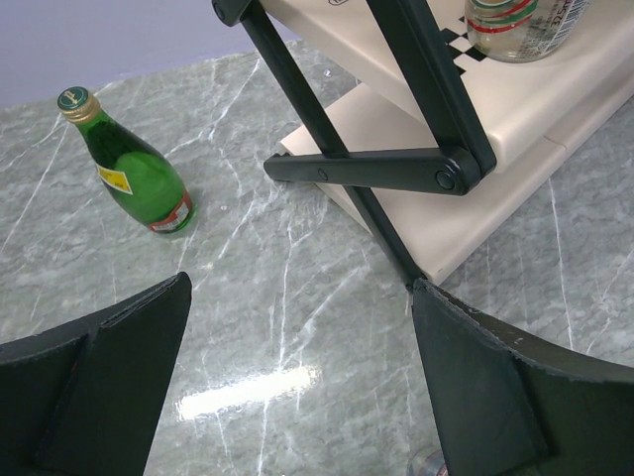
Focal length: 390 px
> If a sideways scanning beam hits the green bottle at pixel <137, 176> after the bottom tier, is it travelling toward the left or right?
left
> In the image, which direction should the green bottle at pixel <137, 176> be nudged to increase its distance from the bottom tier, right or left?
left
